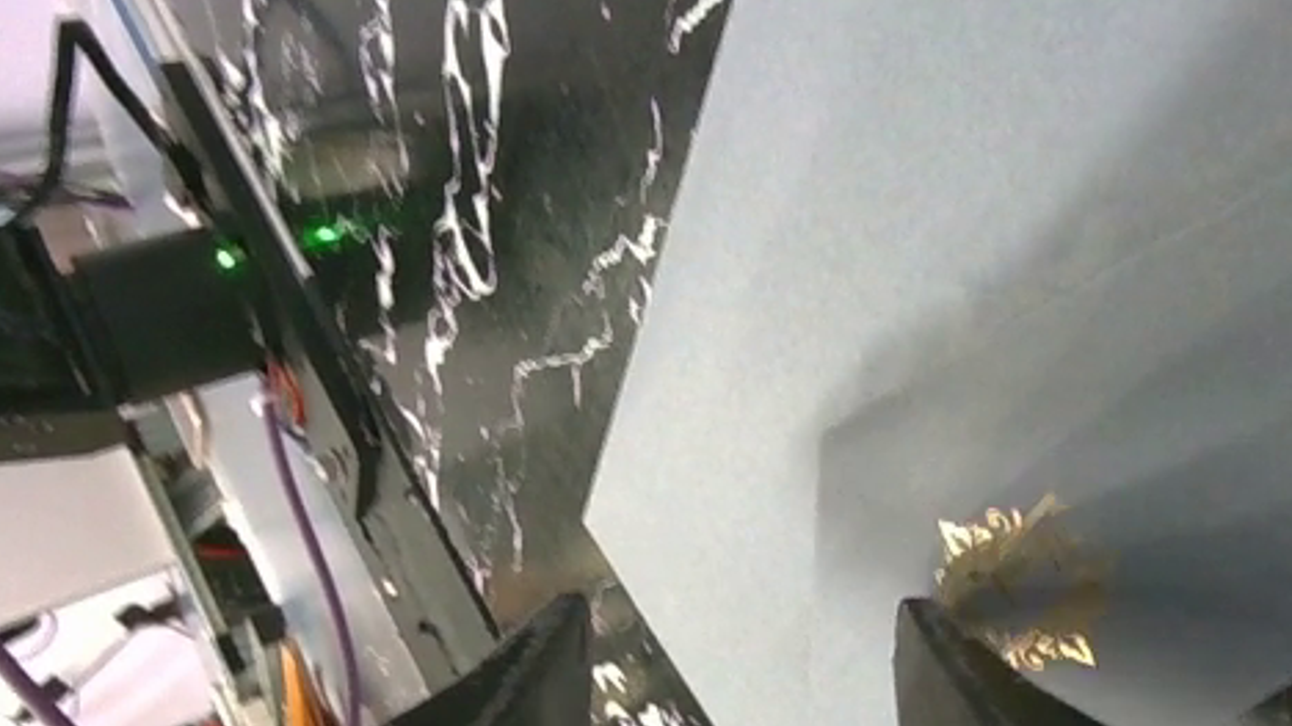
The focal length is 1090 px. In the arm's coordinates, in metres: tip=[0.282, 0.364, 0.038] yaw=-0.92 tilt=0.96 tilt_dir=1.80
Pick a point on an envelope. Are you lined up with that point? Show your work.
Envelope: at (1105, 186)
Where the gripper would land if lowered straight down: (885, 545)
Offset right in the image ≈ 0.030 m
Offset up in the image ≈ 0.061 m
Image right, in the arm's axes = (cos(yaw), sin(yaw)) = (cos(-0.92), sin(-0.92)) = (0.606, -0.796)
Image up, in the arm's axes = (-sin(yaw), cos(yaw)) = (0.796, 0.606)
Move = offset right × image right + offset up × image up = 0.030 × (0.606, -0.796) + 0.061 × (0.796, 0.606) = (0.067, 0.013) m
Target = tip + move = (0.282, 0.364) + (0.067, 0.013) = (0.349, 0.377) m
Distance to move = √(0.067² + 0.013²) = 0.068 m
Lined up (within 0.02 m)? 0.068 ≥ 0.02, so no
